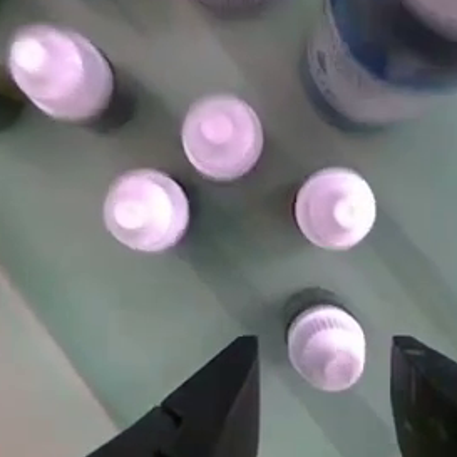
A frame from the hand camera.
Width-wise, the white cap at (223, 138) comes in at 1.7 centimetres.
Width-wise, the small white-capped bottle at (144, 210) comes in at 1.8 centimetres.
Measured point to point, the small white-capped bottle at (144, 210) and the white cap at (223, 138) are 2.3 centimetres apart.
